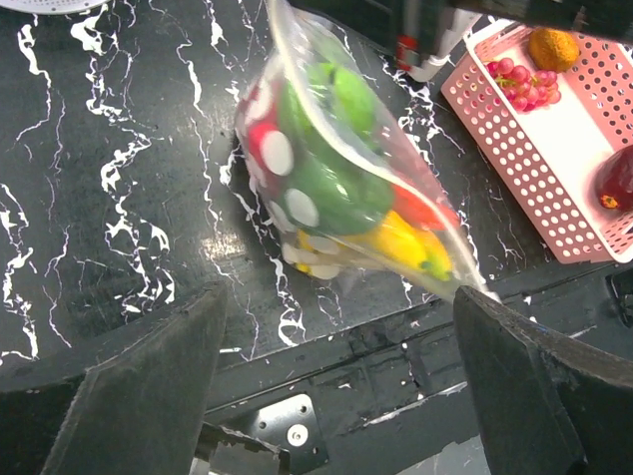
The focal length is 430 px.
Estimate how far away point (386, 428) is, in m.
0.432
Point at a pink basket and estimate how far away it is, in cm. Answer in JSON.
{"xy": [541, 154], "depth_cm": 45.5}
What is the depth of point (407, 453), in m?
0.432
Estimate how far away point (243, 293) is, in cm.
41.8
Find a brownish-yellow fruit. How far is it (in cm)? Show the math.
Location: (553, 48)
Edge pixels: (528, 45), (578, 55)
Span in pixels = √((578 - 528)² + (55 - 45)²) = 51 px
True span ≈ 6.3 cm
Distance = focal length × true span / span in pixels = 430 × 6.3 / 51 = 53.1 cm
